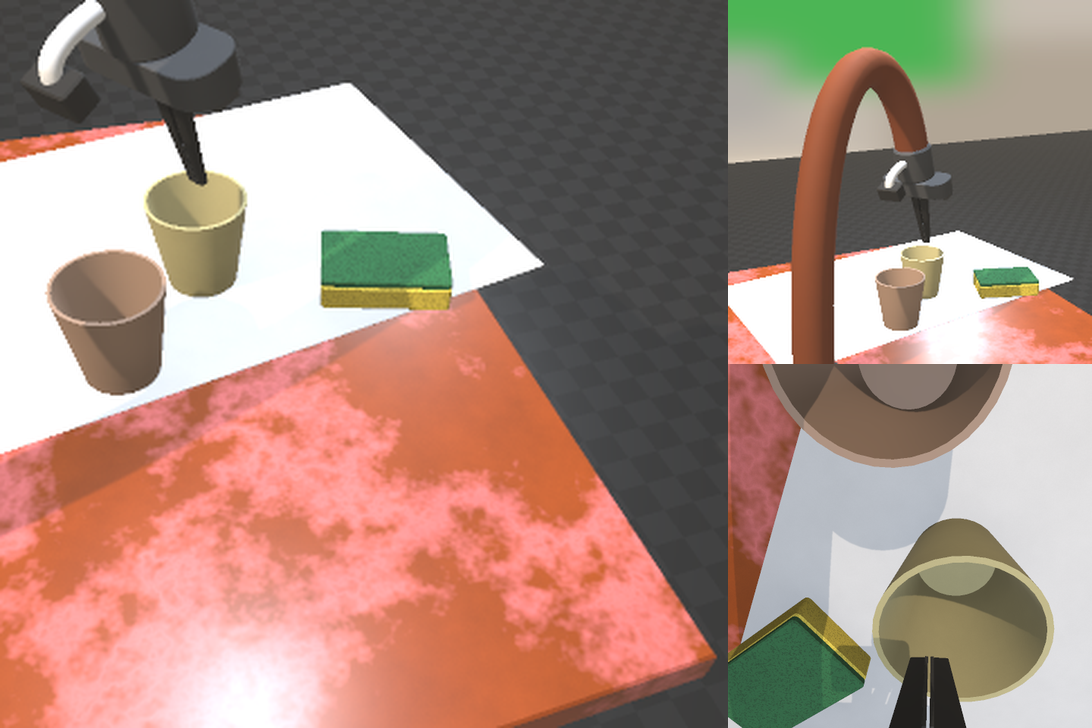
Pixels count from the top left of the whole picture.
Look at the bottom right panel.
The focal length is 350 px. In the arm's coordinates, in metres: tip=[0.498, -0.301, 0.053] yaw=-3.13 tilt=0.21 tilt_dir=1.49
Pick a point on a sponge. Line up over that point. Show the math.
Sponge: pixel (786, 670)
Going straight down, the gripper lands at: (934, 551)
Gap right in the image ≈ -0.100 m
Gap up in the image ≈ -0.083 m
Image right, in the arm's axes = (cos(yaw), sin(yaw)) = (cos(-3.13), sin(-3.13)) = (-1.000, -0.012)
Image up, in the arm's axes = (-sin(yaw), cos(yaw)) = (0.012, -1.000)
Move = gap right × image right + gap up × image up = -0.100 × (-1.000, -0.012) + (-0.083) × (0.012, -1.000) = (0.099, 0.084) m
Target = tip + move = (0.498, -0.301) + (0.099, 0.084) = (0.597, -0.217) m
Length of the move = √(0.099² + 0.084²) = 0.130 m
Lined up before the move (within 0.02 m)? 0.130 ≥ 0.02, so no
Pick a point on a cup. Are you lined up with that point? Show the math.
Cup: pixel (964, 612)
Going straight down, the gripper lands at: (934, 551)
Gap right in the image ≈ 0.020 m
Gap up in the image ≈ -0.035 m
Image right, in the arm's axes = (cos(yaw), sin(yaw)) = (cos(-3.13), sin(-3.13)) = (-1.000, -0.012)
Image up, in the arm's axes = (-sin(yaw), cos(yaw)) = (0.012, -1.000)
Move = gap right × image right + gap up × image up = 0.020 × (-1.000, -0.012) + (-0.035) × (0.012, -1.000) = (-0.020, 0.035) m
Target = tip + move = (0.498, -0.301) + (-0.020, 0.035) = (0.478, -0.266) m
Length of the move = √((-0.020)² + 0.035²) = 0.040 m
Lined up (within 0.02 m)? 0.040 ≥ 0.02, so no
